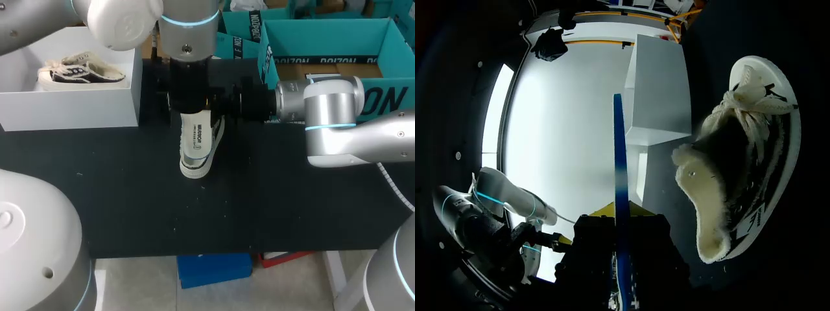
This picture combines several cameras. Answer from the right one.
Distance of the spot at (655, 86) from the lens in metres? Answer: 0.27
distance camera the spot at (574, 186)
(in metres) Answer: 1.56
Tell me the distance from the viewpoint to the spot at (602, 60). (in metres) Answer: 1.48
